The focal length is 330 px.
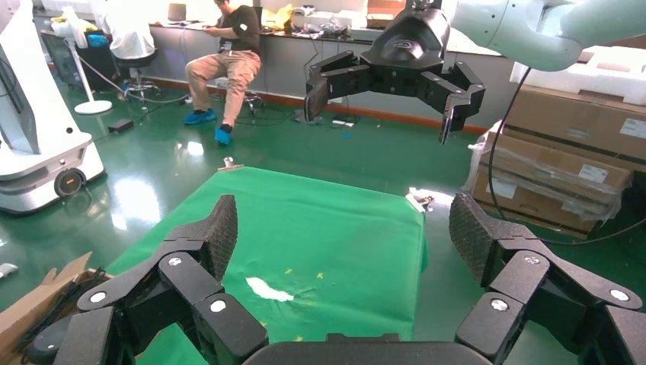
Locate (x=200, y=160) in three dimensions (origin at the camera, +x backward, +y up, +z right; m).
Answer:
(-2.485, 0.194, -0.924)

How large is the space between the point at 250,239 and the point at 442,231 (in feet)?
4.664

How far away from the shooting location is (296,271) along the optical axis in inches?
25.49

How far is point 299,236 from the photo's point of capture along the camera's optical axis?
731 millimetres

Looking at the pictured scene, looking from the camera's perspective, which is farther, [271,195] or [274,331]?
[271,195]

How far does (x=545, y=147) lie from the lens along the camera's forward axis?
1597 millimetres

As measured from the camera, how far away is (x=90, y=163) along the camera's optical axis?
2.181 meters

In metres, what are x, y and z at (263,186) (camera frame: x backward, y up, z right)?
(-0.882, 0.000, -0.159)

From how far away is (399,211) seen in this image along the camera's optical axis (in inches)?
32.16

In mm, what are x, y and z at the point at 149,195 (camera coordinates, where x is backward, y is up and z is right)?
(-2108, -54, -1113)

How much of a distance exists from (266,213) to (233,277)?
0.662 ft

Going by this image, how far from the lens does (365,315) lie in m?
0.572

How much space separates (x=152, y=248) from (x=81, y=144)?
1.815 meters

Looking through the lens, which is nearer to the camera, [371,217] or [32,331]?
[32,331]

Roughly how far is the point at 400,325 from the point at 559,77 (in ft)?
5.251

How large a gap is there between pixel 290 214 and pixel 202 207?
0.216 m

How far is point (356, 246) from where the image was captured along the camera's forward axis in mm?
711

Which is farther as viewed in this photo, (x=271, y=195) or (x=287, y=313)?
(x=271, y=195)

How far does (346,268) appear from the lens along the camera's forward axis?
65.9 cm

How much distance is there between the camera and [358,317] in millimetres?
567

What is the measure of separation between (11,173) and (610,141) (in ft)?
9.656
